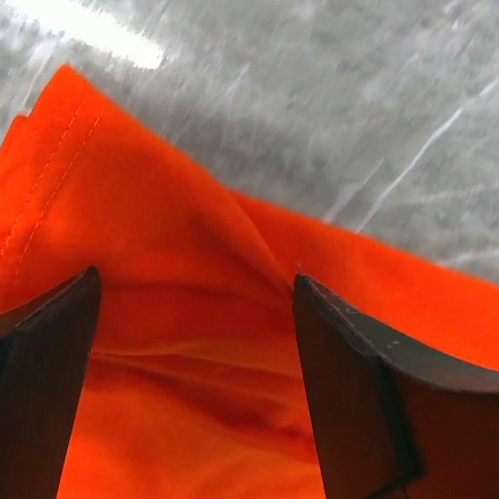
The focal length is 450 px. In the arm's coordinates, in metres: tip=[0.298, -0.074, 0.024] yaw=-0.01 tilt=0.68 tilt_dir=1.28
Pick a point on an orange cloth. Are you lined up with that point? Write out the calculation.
Orange cloth: pixel (192, 330)
Spot straight below the gripper: (188, 268)
Offset right in the image ≈ 0.001 m
Offset up in the image ≈ -0.024 m
Image right, in the arm's axes = (cos(yaw), sin(yaw)) = (cos(-0.01), sin(-0.01)) = (1.000, -0.010)
Image up, in the arm's axes = (-sin(yaw), cos(yaw)) = (0.010, 1.000)
Move = offset right · image right + offset up · image up = 0.001 · (1.000, -0.010) + (-0.024) · (0.010, 1.000) = (0.001, -0.024) m
Goal = tip + move = (0.298, -0.074) + (0.001, -0.024) = (0.299, -0.098) m
Length of the move = √(0.001² + (-0.024)²) = 0.024 m
Lined up (within 0.02 m)? 0.024 ≥ 0.02, so no
